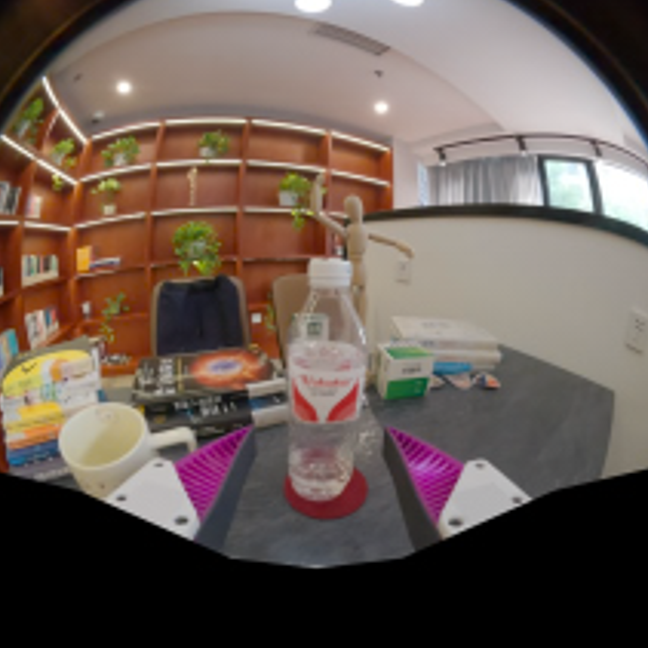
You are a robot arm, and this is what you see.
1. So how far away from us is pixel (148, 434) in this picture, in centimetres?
It's about 15.5 centimetres away.
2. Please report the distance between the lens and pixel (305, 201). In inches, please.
Approximately 86.1 inches.
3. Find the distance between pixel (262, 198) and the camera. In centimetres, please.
Approximately 217.7 centimetres.
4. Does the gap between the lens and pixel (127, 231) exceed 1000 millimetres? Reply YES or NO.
YES
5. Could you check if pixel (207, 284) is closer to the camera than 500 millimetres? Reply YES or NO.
NO
